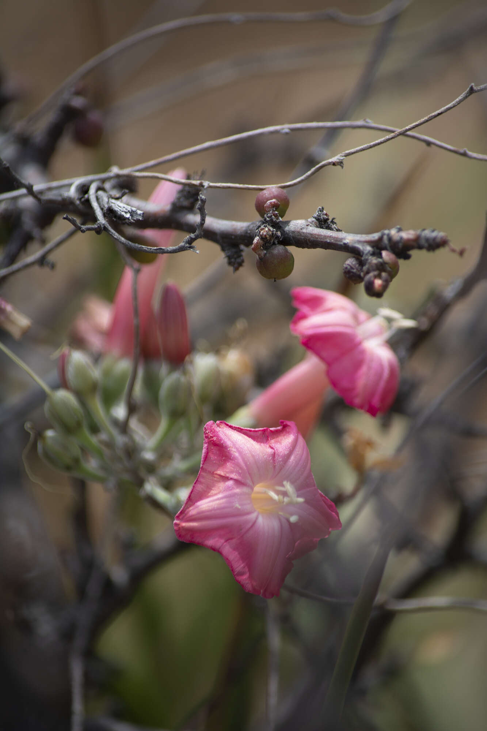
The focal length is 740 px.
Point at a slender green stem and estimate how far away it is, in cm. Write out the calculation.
Pixel: (354, 639)
Endpoints: (326, 728), (386, 541)
Size in pixels = √((386 - 326)² + (728 - 541)²) = 196 px
Real size ≈ 4.3 cm
Depth = focal length × real size / size in pixels = 740 × 4.3 / 196 = 16.2 cm
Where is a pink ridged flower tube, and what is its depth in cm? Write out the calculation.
Pixel: (145, 284)
Endpoints: (120, 356), (178, 167)
Size in pixels = √((178 - 120)² + (356 - 167)²) = 198 px
Real size ≈ 5.6 cm
Depth = focal length × real size / size in pixels = 740 × 5.6 / 198 = 20.9 cm
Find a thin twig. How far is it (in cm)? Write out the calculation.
Pixel: (135, 348)
Endpoints: (124, 432), (137, 264)
Size in pixels = √((137 - 124)² + (432 - 264)²) = 169 px
Real size ≈ 4.0 cm
Depth = focal length × real size / size in pixels = 740 × 4.0 / 169 = 17.5 cm
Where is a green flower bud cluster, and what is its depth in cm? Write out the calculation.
Pixel: (132, 438)
Endpoints: (37, 446), (251, 384)
Size in pixels = √((251 - 37)² + (446 - 384)²) = 223 px
Real size ≈ 6.0 cm
Depth = focal length × real size / size in pixels = 740 × 6.0 / 223 = 19.9 cm
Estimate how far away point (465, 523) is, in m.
0.239
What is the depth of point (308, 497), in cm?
15.1
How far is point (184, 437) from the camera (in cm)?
21.0
